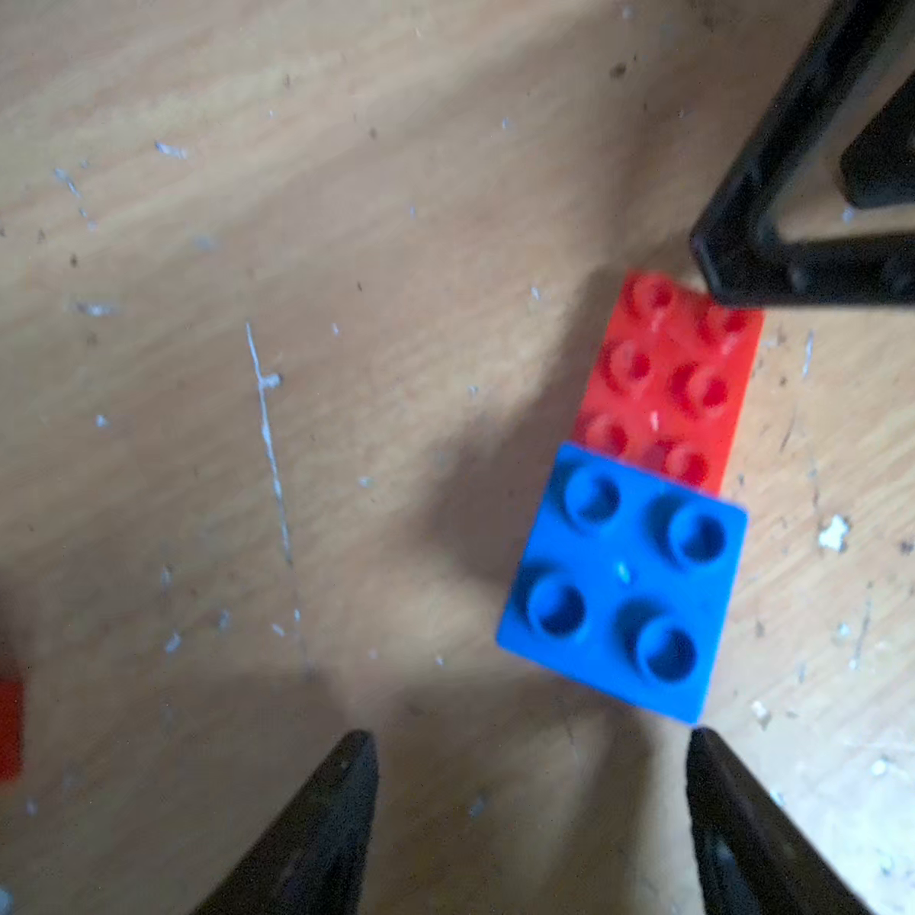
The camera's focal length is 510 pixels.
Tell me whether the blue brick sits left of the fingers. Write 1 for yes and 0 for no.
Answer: 0
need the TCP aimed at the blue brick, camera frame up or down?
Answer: up
